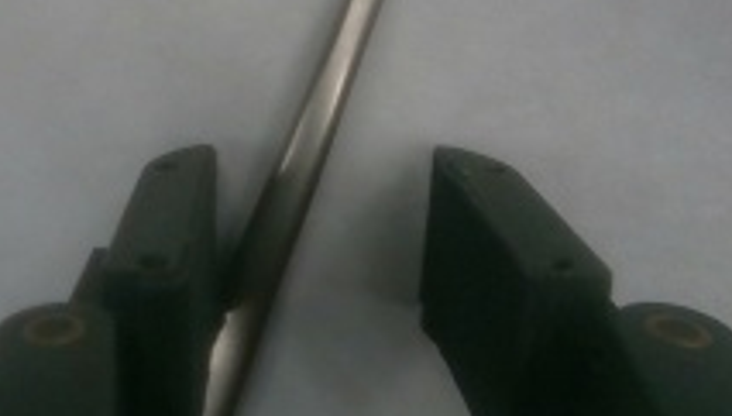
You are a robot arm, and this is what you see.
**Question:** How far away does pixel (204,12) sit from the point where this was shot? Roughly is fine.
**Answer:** approx. 101 millimetres

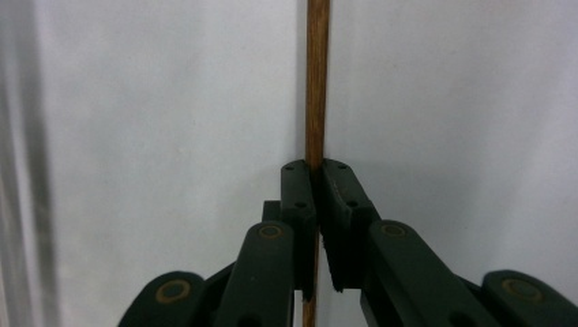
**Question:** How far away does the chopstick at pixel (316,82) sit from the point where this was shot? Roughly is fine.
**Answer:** approx. 98 millimetres

